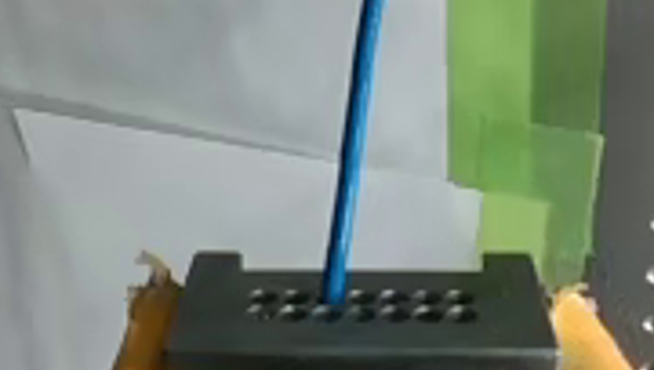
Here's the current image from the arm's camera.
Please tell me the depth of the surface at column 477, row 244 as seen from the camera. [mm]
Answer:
395
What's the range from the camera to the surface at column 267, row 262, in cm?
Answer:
43.5
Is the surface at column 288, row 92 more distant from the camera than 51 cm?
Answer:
No.
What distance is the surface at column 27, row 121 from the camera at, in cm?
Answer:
44.5
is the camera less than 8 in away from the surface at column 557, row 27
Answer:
No.
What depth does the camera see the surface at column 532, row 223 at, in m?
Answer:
0.383
